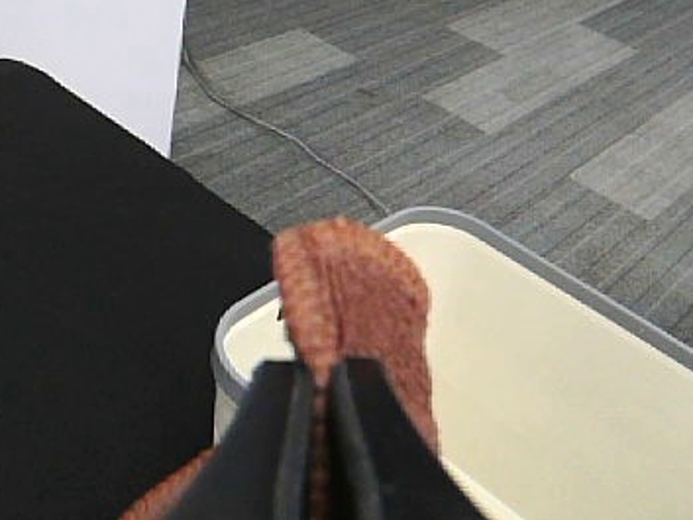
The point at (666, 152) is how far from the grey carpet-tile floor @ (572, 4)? 0.95m
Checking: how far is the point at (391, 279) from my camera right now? 0.14m
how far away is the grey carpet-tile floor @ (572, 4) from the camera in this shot 3.45m
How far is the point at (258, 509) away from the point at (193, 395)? 0.73m
